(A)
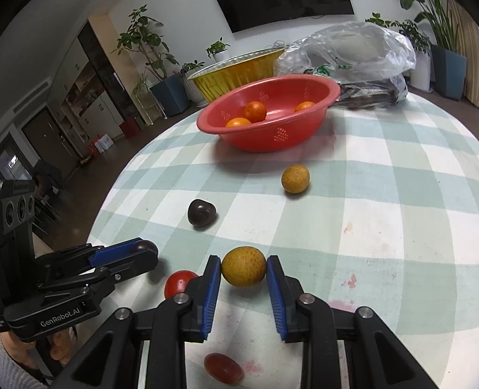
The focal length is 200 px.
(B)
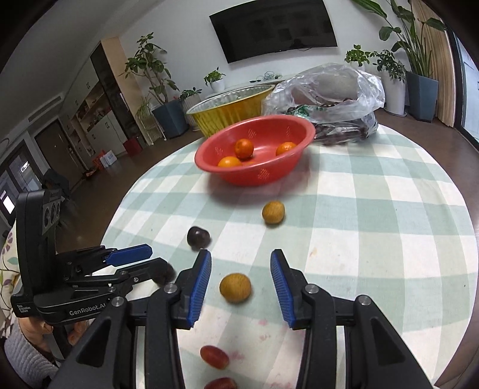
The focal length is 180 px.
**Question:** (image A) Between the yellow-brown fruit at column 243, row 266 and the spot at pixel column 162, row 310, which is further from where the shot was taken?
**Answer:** yellow-brown fruit at column 243, row 266

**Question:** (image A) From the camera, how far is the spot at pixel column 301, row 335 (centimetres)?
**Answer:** 6

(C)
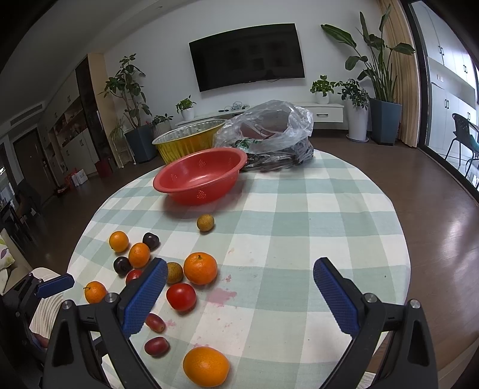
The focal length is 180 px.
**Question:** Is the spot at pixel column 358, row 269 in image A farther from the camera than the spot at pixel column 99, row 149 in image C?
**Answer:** No.

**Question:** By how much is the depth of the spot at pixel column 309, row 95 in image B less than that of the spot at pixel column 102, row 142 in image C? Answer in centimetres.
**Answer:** 211

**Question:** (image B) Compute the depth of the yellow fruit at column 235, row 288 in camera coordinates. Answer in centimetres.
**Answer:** 15

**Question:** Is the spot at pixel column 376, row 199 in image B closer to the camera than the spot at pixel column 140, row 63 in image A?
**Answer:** Yes.

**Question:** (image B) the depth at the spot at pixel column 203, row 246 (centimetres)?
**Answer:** 22

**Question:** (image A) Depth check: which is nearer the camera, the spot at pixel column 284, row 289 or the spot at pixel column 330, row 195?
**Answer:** spot at pixel column 284, row 289

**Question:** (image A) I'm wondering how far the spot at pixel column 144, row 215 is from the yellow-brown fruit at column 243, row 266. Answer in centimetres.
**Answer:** 19

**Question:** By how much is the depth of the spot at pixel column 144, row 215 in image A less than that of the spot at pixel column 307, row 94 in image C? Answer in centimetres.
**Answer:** 161

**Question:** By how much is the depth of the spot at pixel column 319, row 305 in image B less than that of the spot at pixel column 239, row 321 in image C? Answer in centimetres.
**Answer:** 10

